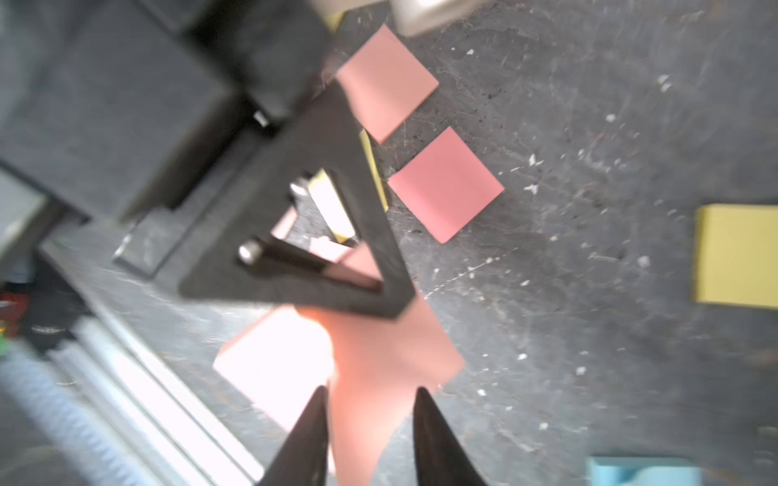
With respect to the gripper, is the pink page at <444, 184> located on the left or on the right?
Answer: right
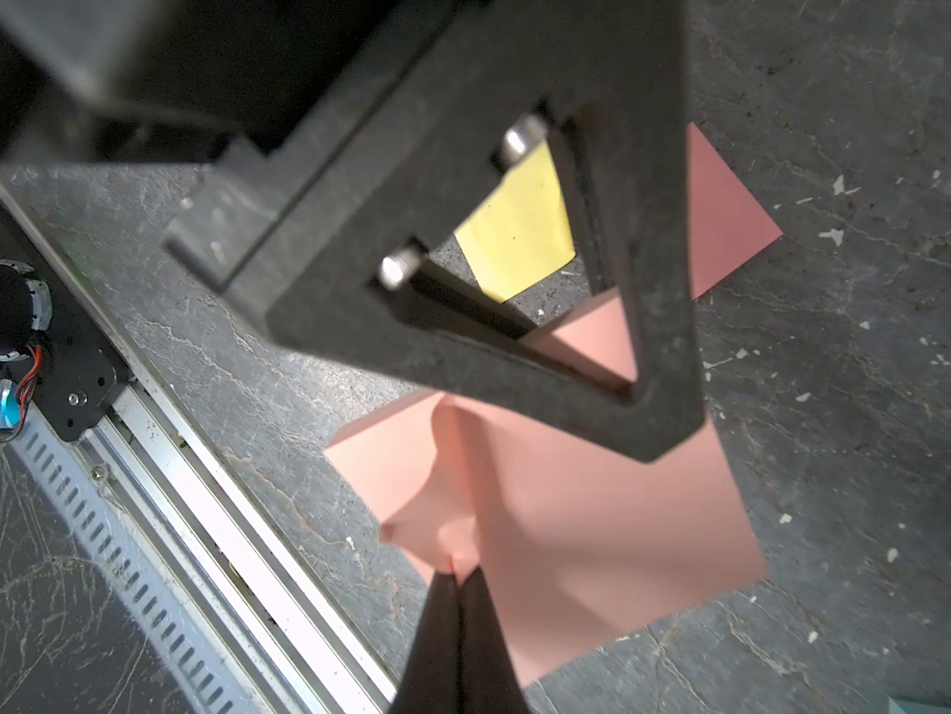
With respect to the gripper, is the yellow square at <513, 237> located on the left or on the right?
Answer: right
